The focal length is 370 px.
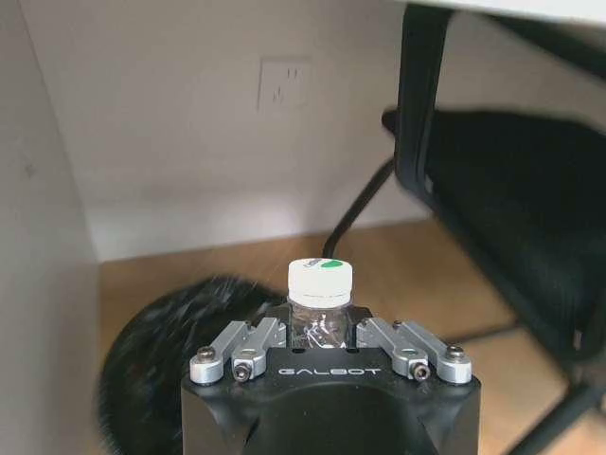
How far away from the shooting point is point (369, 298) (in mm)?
862

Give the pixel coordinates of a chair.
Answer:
[502,190]

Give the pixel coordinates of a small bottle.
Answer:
(320,297)
